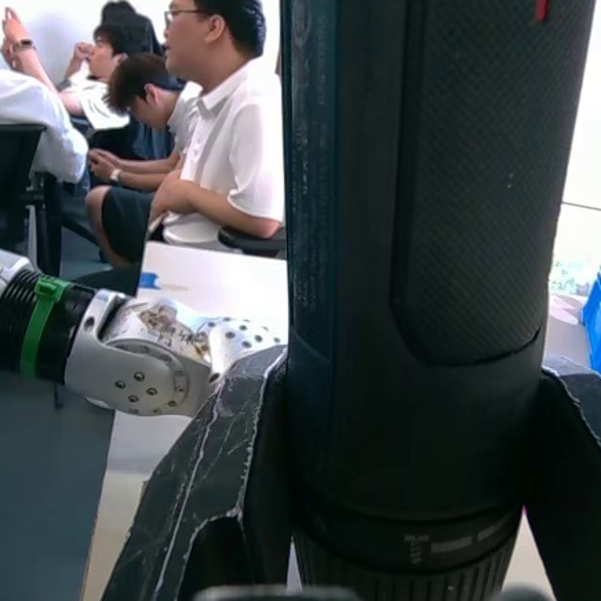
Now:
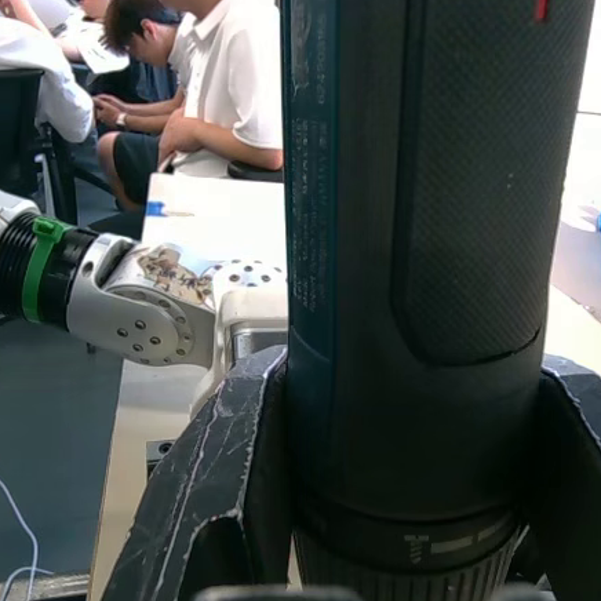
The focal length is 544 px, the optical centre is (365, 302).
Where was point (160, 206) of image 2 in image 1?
[153, 277]
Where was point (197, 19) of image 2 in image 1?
[204, 91]
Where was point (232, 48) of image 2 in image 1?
[237, 121]
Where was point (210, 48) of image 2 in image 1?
[214, 119]
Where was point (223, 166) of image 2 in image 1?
[214, 230]
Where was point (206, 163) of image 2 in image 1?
[197, 225]
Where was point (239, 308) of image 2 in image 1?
hidden
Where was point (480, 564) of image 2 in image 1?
on the gripper
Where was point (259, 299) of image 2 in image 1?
hidden
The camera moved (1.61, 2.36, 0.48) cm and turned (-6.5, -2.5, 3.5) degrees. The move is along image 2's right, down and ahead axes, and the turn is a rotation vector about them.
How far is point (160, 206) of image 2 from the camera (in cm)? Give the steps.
In image 1: (153, 277)
Lens distortion: small
With the camera's turn undone = (153, 277) rotated by (6.5, 2.5, -3.5) degrees = (175, 228)
Disparity in y = 228 - 206 = 22 px
Pixels from centre = 228 - 302 = -74 px
Depth = (focal length · move down - pixels from centre · move ahead) / disparity = (544 · 2.36 - (-74) · 0.48) / 22 = (1283.84 - (-35.52)) / 22 = 1319.36 / 22 = 60.0 cm
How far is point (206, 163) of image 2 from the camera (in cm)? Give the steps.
In image 1: (197, 225)
Lens distortion: small
With the camera's turn undone = (197, 225) rotated by (6.5, 2.5, -3.5) degrees = (213, 172)
Disparity in y = 172 - 163 = 9 px, too small to triangulate
Depth by eye ≈ 123.7 cm
